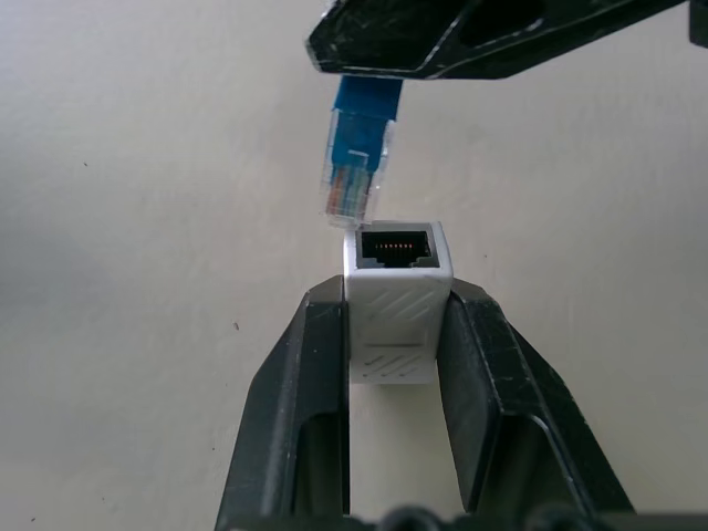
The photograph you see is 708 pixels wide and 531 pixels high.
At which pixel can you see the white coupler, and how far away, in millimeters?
(397, 321), 88 millimeters

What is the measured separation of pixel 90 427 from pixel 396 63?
0.329ft

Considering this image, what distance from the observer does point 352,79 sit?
7.7cm

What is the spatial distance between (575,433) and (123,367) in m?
0.097

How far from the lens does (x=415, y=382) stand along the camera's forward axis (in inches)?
3.89

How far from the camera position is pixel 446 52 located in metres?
0.069

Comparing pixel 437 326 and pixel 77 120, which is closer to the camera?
pixel 437 326

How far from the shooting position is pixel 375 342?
92 mm

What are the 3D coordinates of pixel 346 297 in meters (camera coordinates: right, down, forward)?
(-0.001, 0.006, 0.085)

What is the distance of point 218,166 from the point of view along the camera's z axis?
0.425 ft

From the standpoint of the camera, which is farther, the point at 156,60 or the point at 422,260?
the point at 156,60

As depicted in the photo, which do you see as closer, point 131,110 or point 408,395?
point 408,395

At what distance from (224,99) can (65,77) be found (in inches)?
1.96

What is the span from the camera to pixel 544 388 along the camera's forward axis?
64 mm

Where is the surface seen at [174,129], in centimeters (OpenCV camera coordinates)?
(-5.5, -4.2, 13.3)

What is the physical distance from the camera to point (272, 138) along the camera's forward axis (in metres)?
0.135

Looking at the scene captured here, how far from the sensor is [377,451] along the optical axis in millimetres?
95

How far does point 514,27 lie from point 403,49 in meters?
0.017
